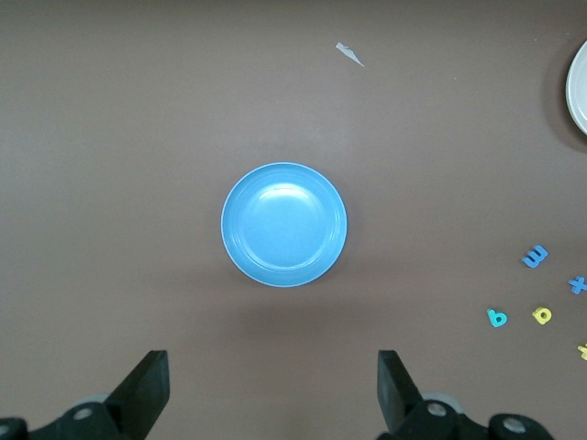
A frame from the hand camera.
Question: Given the gripper's current pointing direction, how far ahead of the fingertips is the blue plate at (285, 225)?
[A] 0.414 metres [B] 0.878 metres
Answer: A

